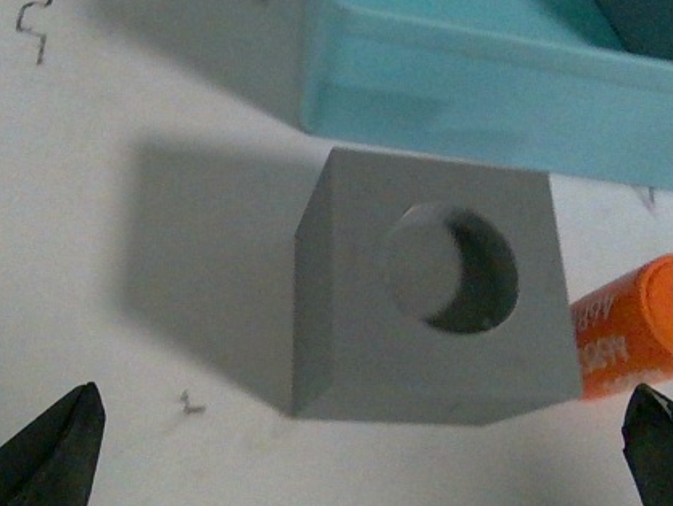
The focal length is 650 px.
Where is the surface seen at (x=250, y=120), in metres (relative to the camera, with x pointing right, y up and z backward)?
(-0.046, 0.070, -0.337)

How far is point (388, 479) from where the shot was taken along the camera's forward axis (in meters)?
0.280

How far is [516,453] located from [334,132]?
0.179m

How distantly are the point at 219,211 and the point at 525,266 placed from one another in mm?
147

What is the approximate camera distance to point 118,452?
25.9cm

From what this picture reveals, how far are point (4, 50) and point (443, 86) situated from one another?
0.222 meters

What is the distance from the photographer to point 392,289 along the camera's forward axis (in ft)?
0.794

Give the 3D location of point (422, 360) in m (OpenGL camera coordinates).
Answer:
(0.029, -0.036, -0.219)

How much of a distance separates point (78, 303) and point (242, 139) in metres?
0.117

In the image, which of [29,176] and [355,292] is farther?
[29,176]

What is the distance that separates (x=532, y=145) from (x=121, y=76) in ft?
0.705

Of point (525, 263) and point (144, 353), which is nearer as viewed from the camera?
point (525, 263)

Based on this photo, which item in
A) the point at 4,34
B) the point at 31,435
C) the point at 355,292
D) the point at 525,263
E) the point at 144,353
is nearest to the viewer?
the point at 31,435

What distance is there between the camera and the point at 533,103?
29.8 cm

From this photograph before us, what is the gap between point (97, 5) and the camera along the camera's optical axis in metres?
0.342

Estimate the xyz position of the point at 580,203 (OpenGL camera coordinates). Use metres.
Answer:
(0.134, 0.027, -0.364)

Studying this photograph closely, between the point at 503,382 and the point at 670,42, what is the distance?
0.888 feet

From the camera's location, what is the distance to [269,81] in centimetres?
34.8

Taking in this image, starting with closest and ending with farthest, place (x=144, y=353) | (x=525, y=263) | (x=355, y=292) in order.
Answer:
(x=355, y=292)
(x=525, y=263)
(x=144, y=353)

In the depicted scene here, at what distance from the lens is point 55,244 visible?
286mm

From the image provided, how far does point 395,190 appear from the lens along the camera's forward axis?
0.241 meters

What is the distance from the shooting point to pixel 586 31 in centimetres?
41.8

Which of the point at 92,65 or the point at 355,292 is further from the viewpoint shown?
the point at 92,65
